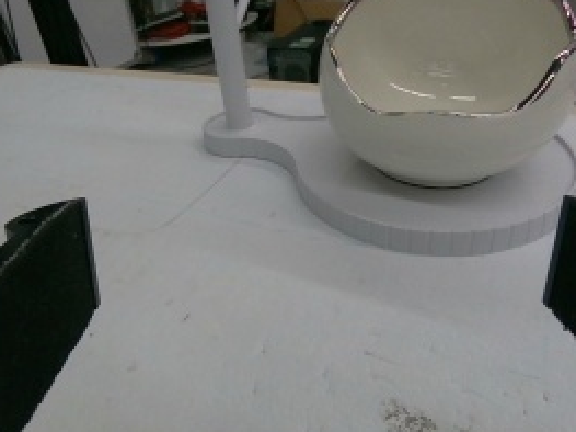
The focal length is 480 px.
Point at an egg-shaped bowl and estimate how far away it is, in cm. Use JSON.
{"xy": [450, 77], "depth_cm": 30.4}
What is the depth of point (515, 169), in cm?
27.9
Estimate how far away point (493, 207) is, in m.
0.250
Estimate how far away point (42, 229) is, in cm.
7.7
